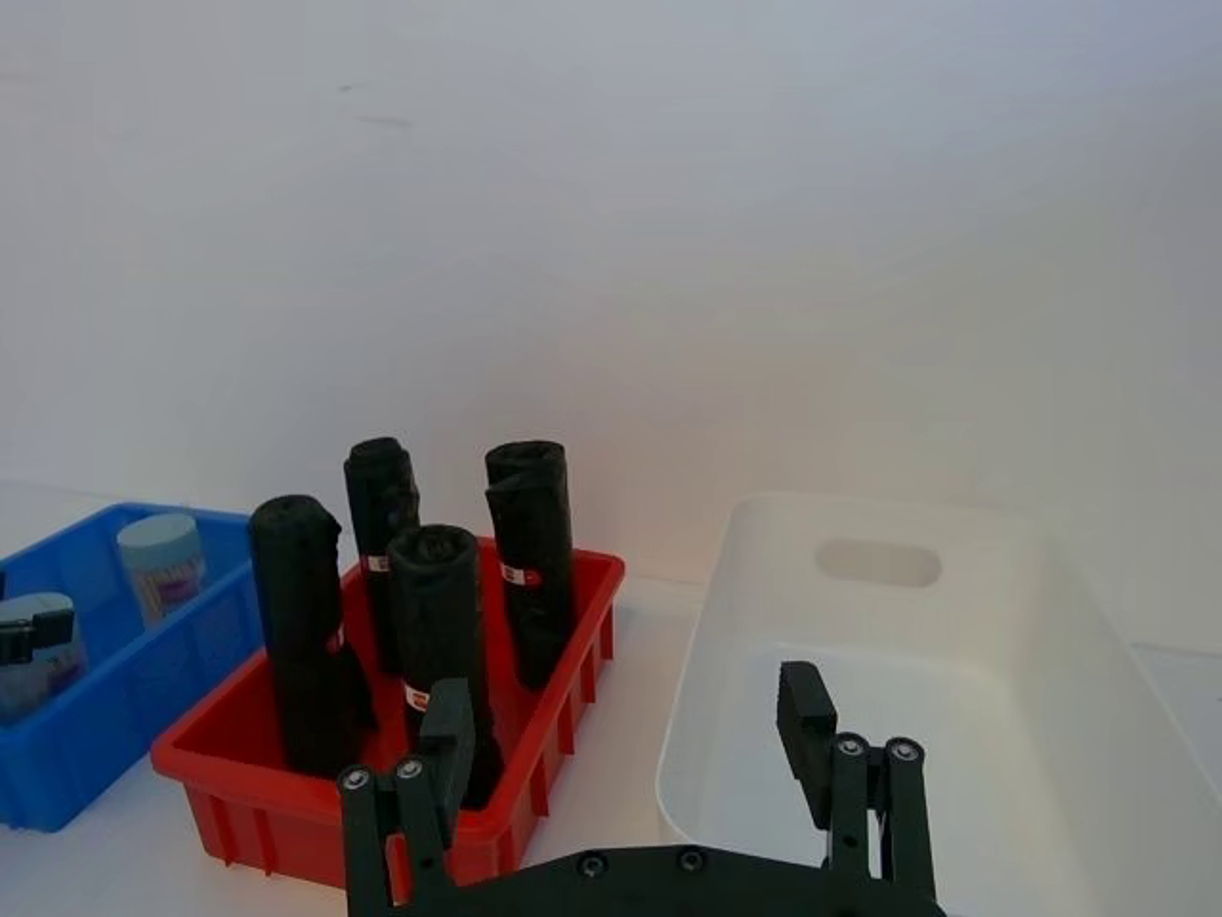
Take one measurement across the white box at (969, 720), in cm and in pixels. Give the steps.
Physical size ~ 20.3 cm
Edge pixels: (934, 860), (1021, 521)
Apparent size = sqrt((1021 - 934)**2 + (860 - 521)**2) = 350 px
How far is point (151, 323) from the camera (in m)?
0.670
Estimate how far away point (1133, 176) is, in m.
0.429
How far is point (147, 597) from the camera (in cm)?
51.9
